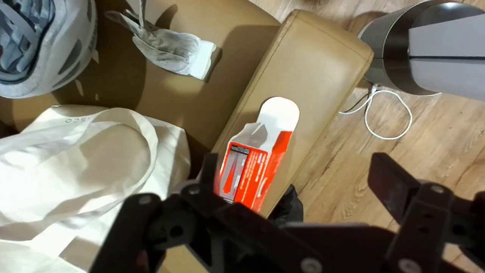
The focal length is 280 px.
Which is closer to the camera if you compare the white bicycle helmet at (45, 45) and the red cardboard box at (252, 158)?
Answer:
the red cardboard box
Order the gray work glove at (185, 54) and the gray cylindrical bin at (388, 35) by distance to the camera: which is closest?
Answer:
the gray work glove
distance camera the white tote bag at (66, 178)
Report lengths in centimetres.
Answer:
~34.9cm
